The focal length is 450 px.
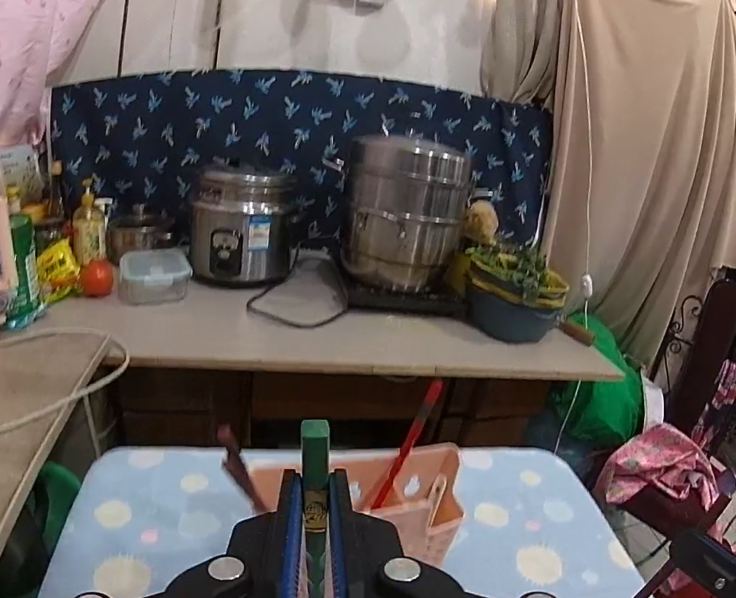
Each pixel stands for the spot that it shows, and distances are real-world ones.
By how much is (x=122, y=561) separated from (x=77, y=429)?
0.412 metres

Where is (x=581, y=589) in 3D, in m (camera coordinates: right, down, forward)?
(0.257, 0.314, 0.389)

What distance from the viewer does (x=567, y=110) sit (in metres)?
1.127

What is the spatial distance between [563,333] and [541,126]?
64.2cm

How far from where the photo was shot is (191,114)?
1.073 metres

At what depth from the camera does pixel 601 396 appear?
3.394 feet

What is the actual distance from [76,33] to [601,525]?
1.591 metres

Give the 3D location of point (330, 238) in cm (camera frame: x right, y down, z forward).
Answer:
(-10.9, -18.2, 132.9)

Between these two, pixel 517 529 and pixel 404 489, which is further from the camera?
pixel 517 529

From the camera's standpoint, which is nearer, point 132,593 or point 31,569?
point 132,593

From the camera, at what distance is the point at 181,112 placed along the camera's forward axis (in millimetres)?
1063

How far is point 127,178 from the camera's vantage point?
1.116 meters

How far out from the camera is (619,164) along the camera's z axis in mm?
1169

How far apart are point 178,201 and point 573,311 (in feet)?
3.940

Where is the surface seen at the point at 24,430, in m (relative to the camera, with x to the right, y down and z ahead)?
(-0.411, 0.145, 0.404)

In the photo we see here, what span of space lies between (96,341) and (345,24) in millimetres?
1110

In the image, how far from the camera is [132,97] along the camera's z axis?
1013 millimetres

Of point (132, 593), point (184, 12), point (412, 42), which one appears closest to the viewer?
point (132, 593)

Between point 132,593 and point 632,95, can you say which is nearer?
point 132,593

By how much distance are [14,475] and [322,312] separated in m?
0.675

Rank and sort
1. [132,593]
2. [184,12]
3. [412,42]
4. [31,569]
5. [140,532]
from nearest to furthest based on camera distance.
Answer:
[132,593] < [140,532] < [31,569] < [184,12] < [412,42]

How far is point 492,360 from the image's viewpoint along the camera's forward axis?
85.3 centimetres

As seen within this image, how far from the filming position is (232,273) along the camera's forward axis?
952 millimetres
